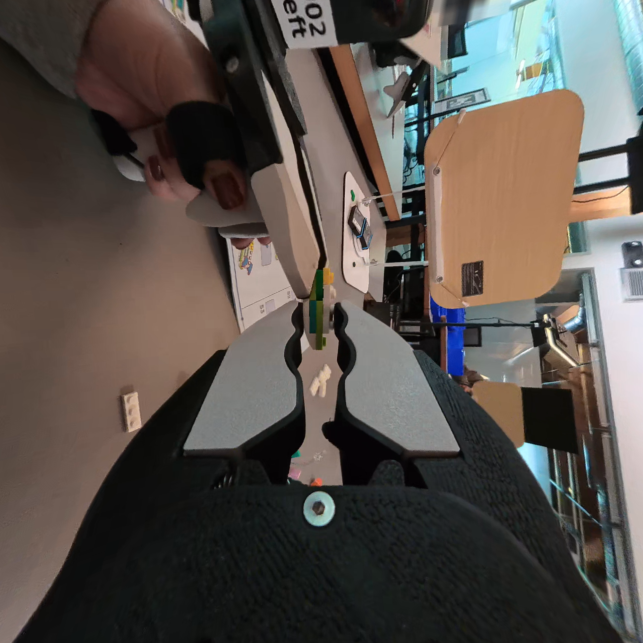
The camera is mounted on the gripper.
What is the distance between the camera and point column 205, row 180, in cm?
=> 11.8
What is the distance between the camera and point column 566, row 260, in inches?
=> 132.9
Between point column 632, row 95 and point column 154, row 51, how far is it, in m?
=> 5.023
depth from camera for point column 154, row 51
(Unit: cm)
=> 11.3
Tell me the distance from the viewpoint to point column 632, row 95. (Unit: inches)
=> 115.2
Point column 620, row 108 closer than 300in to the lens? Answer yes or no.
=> yes
